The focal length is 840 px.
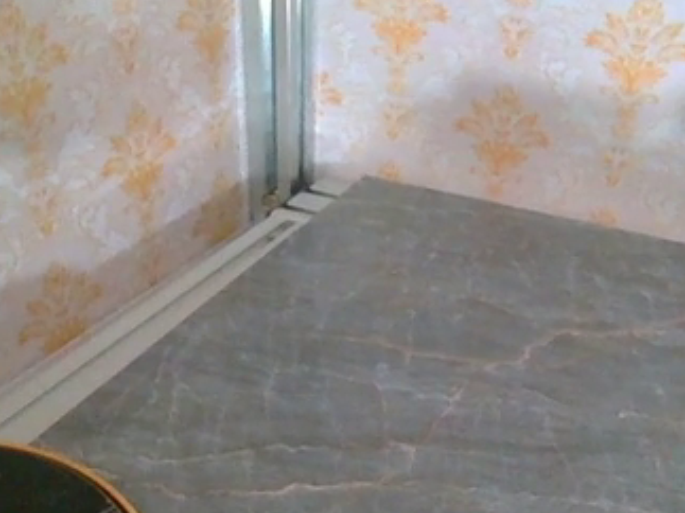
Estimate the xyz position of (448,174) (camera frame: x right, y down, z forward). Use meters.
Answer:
(0.069, -0.051, 0.536)

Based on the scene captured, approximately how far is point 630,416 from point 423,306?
113mm

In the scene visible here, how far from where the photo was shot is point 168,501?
27.4 cm

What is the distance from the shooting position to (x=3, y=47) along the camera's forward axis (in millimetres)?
373

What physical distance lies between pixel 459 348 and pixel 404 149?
21.5 cm

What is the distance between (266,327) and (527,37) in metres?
0.236

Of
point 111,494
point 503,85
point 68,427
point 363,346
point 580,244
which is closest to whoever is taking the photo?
point 111,494

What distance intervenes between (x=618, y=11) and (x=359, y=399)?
270 millimetres

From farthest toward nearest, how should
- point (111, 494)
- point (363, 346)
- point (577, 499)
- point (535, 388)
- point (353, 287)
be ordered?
1. point (353, 287)
2. point (363, 346)
3. point (535, 388)
4. point (577, 499)
5. point (111, 494)

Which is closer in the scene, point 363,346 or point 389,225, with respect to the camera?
point 363,346

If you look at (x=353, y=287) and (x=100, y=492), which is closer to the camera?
(x=100, y=492)

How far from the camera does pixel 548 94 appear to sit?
0.488 metres

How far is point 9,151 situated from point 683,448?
1.022 feet

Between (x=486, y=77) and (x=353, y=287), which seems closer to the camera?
(x=353, y=287)

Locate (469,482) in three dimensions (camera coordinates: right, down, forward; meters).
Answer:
(0.045, 0.079, 0.283)

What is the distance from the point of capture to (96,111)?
1.420 ft

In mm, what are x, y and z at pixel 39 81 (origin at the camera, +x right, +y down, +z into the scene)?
(-134, -77, 395)

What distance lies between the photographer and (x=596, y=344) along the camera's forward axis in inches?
14.33

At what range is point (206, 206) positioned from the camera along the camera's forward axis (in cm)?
53.8

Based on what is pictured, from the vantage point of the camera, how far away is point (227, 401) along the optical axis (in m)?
0.323

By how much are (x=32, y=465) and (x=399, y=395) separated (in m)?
0.137

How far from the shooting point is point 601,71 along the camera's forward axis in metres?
0.469

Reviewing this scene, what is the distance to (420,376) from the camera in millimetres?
340
